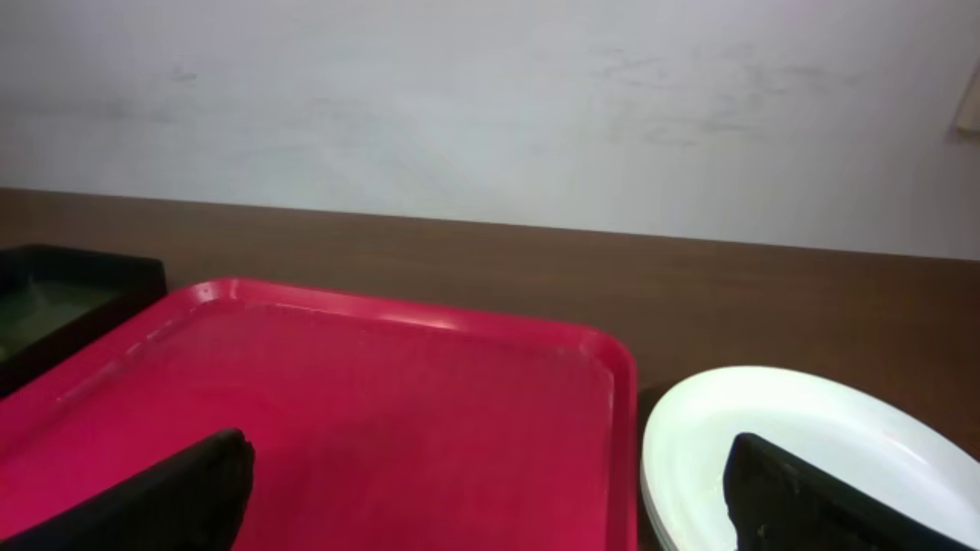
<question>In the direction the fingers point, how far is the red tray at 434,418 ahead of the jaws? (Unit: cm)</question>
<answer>19.4 centimetres</answer>
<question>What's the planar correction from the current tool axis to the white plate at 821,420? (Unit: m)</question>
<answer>Right 0.214 metres, down 0.145 metres</answer>
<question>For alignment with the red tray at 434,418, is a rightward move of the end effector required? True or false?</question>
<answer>False</answer>
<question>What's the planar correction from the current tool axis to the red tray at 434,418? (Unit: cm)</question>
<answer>Left 3.6 centimetres, down 15.9 centimetres</answer>
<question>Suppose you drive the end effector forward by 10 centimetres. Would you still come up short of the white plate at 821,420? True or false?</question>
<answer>True</answer>
